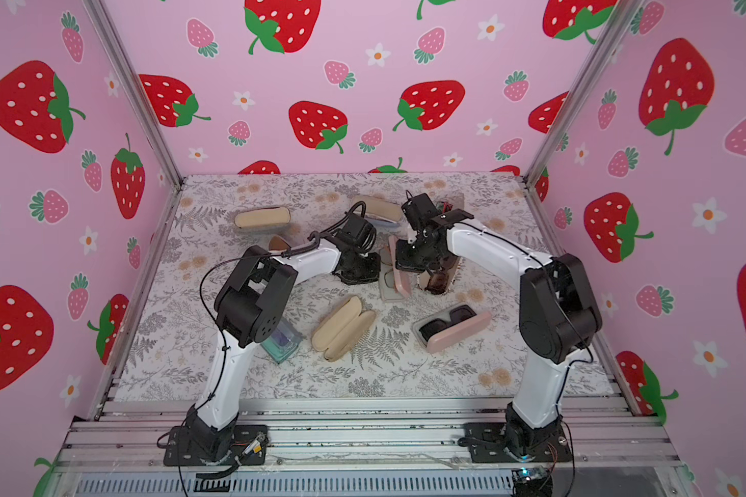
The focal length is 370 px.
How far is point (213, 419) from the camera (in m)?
0.629
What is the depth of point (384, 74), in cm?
99.6
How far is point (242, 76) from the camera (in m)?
0.996
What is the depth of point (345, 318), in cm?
91.3
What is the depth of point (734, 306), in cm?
62.4
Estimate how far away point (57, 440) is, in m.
0.760
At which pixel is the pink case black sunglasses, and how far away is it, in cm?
(436, 331), 82.0 cm
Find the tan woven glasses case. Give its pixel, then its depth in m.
(347, 325), 0.913 m
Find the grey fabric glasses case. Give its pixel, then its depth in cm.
(268, 221), 111.0 cm
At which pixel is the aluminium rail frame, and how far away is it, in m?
(120, 448), 0.762 m
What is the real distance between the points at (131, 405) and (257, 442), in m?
0.310
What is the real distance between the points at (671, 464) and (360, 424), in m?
0.614
